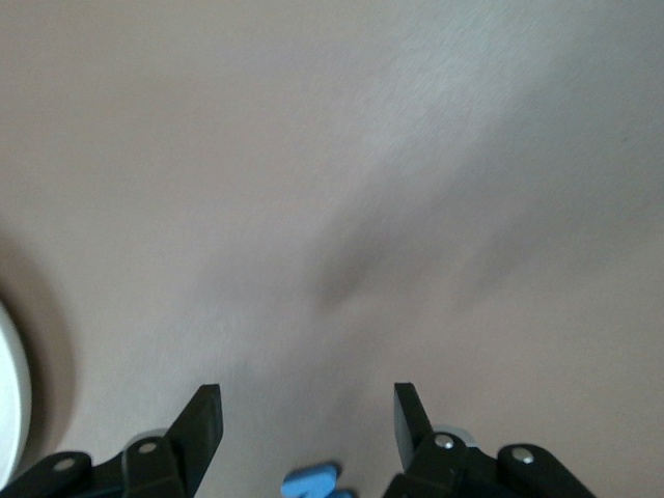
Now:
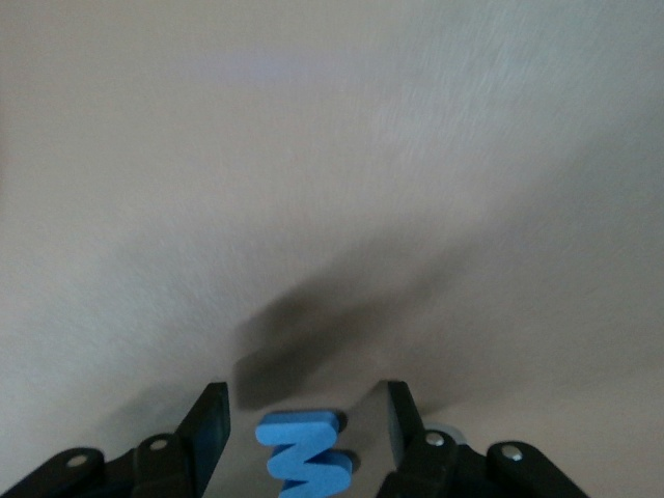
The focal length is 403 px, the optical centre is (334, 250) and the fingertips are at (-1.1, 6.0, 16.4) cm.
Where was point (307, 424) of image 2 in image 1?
[315, 477]
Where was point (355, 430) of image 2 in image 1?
[354, 473]
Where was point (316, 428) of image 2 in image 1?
[321, 478]
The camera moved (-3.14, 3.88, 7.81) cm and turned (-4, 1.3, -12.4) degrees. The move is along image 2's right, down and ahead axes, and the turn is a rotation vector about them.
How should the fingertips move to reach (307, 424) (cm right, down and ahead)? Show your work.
In image 1: (315, 477)
Lens distortion: small
Corrected for the turn = (315, 477) rotated by (4, -1.3, 12.4) degrees = (263, 432)
Disparity in x = 263 - 307 = -44 px
Pixels from centre = 263 - 334 = -71 px
Depth = (focal length * move right - pixels from centre * move ahead) / disparity = (403 * (-3.14) - (-71) * 7.81) / (-44) = (-1265.42 - (-554.51)) / (-44) = -710.91 / (-44) = 16.2 cm
Right of the camera = (x - centre x) * depth / focal length = (307 - 334) * 16.2 / 403 = -1.1 cm
Down from the camera = (y - centre y) * depth / focal length = (424 - 250) * 16.2 / 403 = 7.0 cm
From the fingertips = (right, down, depth) - fingertips = (-1.1, 7.0, 16.2) - (-1.1, 6.0, 16.4) = (0.0, 1.0, -0.2) cm
Would closing now pinch that exact spot? maybe
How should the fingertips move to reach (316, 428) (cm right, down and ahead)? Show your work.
In image 1: (321, 478)
Lens distortion: small
Corrected for the turn = (321, 478) rotated by (4, -1.3, 12.4) degrees = (268, 434)
Disparity in x = 268 - 316 = -48 px
Pixels from centre = 268 - 334 = -66 px
Depth = (focal length * move right - pixels from centre * move ahead) / disparity = (403 * (-3.14) - (-66) * 7.81) / (-48) = (-1265.42 - (-515.46)) / (-48) = -749.96 / (-48) = 15.6 cm
Right of the camera = (x - centre x) * depth / focal length = (316 - 334) * 15.6 / 403 = -0.7 cm
Down from the camera = (y - centre y) * depth / focal length = (428 - 250) * 15.6 / 403 = 6.9 cm
From the fingertips = (right, down, depth) - fingertips = (-0.7, 6.9, 15.6) - (-1.1, 6.0, 16.4) = (0.4, 0.9, -0.8) cm
Would closing now pinch that exact spot? yes
